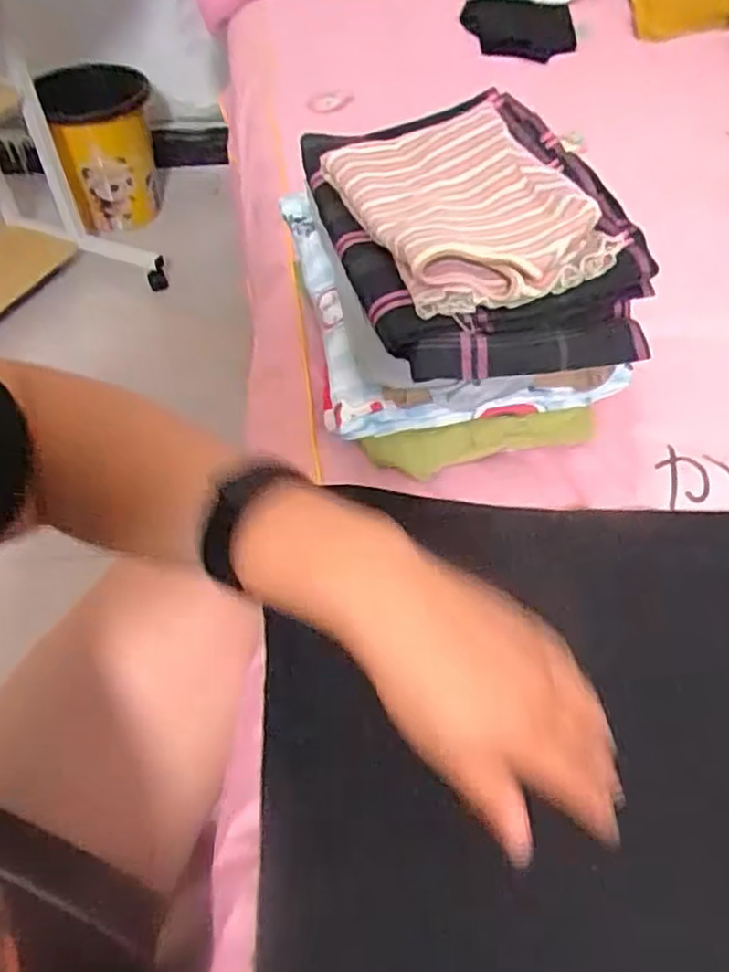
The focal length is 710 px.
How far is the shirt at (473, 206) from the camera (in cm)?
50.4
